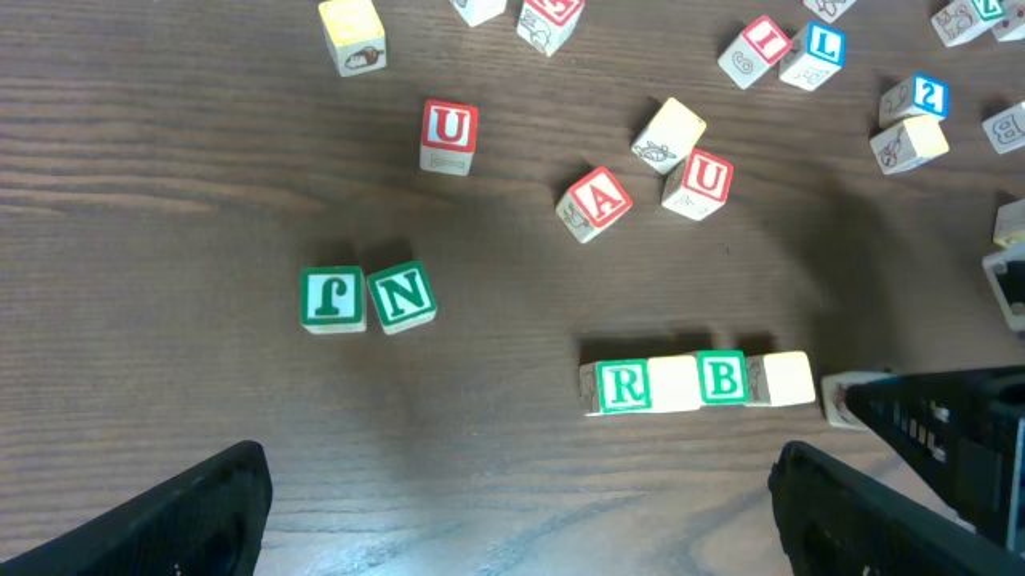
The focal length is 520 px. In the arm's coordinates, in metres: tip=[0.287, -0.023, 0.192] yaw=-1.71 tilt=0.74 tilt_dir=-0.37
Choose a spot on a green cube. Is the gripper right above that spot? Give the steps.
Green cube: at (332, 293)
Going straight down, the gripper lands at: (438, 441)
Error right in the image ≈ -0.059 m
Error up in the image ≈ 0.073 m
Image right, in the arm's axes = (cos(yaw), sin(yaw)) = (cos(-1.71), sin(-1.71)) = (-0.139, -0.990)
Image up, in the arm's axes = (-sin(yaw), cos(yaw)) = (0.990, -0.139)
Move = error right × image right + error up × image up = -0.059 × (-0.139, -0.990) + 0.073 × (0.990, -0.139) = (0.080, 0.048) m
Target = tip + move = (0.287, -0.023) + (0.080, 0.048) = (0.367, 0.025) m
Length of the move = √(0.080² + 0.048²) = 0.093 m
Lined up (within 0.02 m)? 0.093 ≥ 0.02, so no
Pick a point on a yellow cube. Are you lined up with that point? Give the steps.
Yellow cube: at (354, 31)
Going straight down, the gripper lands at: (438, 441)
Error right in the image ≈ -0.062 m
Error up in the image ≈ 0.226 m
Image right, in the arm's axes = (cos(yaw), sin(yaw)) = (cos(-1.71), sin(-1.71)) = (-0.139, -0.990)
Image up, in the arm's axes = (-sin(yaw), cos(yaw)) = (0.990, -0.139)
Move = error right × image right + error up × image up = -0.062 × (-0.139, -0.990) + 0.226 × (0.990, -0.139) = (0.232, 0.030) m
Target = tip + move = (0.287, -0.023) + (0.232, 0.030) = (0.519, 0.007) m
Length of the move = √(0.232² + 0.030²) = 0.234 m
Lined up (within 0.02 m)? 0.234 ≥ 0.02, so no
